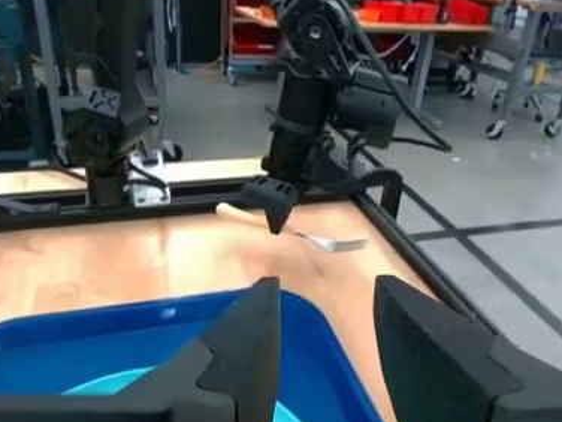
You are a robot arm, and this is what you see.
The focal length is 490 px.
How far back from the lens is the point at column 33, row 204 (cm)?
64.5 centimeters
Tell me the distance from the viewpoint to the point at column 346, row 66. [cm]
48.5 centimeters
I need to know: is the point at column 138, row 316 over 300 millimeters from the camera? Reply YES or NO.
YES
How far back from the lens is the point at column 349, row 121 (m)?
0.509 meters
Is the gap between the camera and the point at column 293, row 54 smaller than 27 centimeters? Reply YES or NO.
NO
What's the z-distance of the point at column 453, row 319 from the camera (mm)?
81 millimeters
